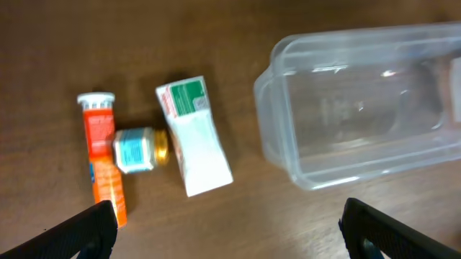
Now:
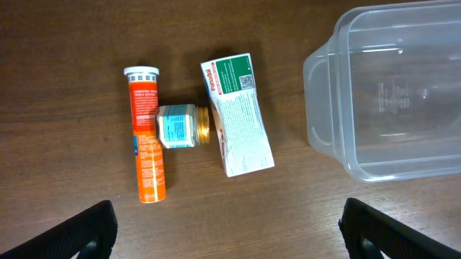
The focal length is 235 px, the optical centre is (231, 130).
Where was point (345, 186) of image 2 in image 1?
[301, 195]
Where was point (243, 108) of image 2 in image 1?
[199, 128]
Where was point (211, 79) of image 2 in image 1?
[166, 103]
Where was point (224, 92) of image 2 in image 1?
[179, 115]
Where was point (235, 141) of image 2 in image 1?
[193, 160]
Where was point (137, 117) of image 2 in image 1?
[93, 144]
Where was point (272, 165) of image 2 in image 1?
[231, 180]
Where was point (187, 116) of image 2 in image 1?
[144, 139]
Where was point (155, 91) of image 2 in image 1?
[111, 118]
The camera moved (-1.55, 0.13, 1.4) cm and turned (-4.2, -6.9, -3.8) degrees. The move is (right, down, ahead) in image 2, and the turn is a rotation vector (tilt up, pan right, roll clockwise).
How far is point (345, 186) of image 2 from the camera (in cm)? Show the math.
Match in image 1: (301, 195)
Lens distortion: small
With the camera's turn undone = (301, 195) rotated by (4.2, 6.9, 3.8) degrees = (327, 185)
Disparity in x = 327 - 345 = -18 px
Pixels from centre = 327 - 231 = 96 px
Depth = (focal length * move right - pixels from centre * move ahead) / disparity = (235 * (-1.55) - 96 * 1.4) / (-18) = (-364.25 - 134.4) / (-18) = -498.65 / (-18) = 27.7 cm
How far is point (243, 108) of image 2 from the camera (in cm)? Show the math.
Match in image 1: (199, 128)
Lens distortion: small
With the camera's turn undone = (199, 128) rotated by (4.2, 6.9, 3.8) degrees = (228, 110)
Disparity in x = 228 - 243 = -15 px
Pixels from centre = 228 - 231 = -3 px
Depth = (focal length * move right - pixels from centre * move ahead) / disparity = (235 * (-1.55) - (-3) * 1.4) / (-15) = (-364.25 - (-4.2)) / (-15) = -360.05 / (-15) = 24.0 cm
